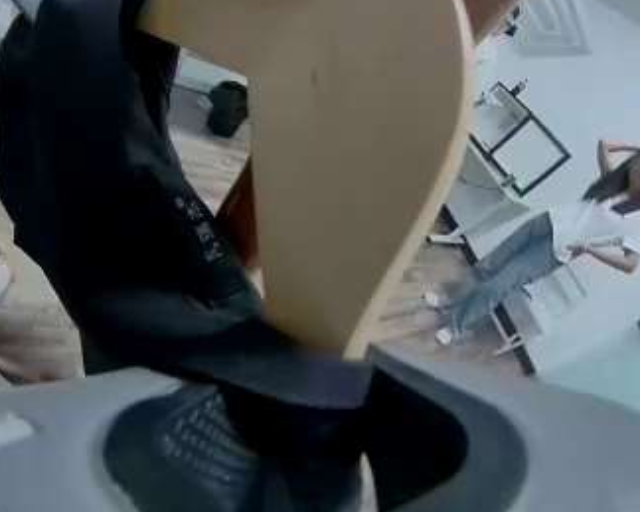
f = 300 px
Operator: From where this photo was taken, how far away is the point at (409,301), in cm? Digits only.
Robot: 184.9
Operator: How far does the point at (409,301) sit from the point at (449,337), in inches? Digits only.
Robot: 13.2
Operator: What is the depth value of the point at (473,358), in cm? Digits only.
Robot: 188.8
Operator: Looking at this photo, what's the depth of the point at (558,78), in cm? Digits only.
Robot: 185.4
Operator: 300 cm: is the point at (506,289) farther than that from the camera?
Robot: Nope.
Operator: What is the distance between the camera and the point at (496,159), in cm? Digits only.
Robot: 194.2
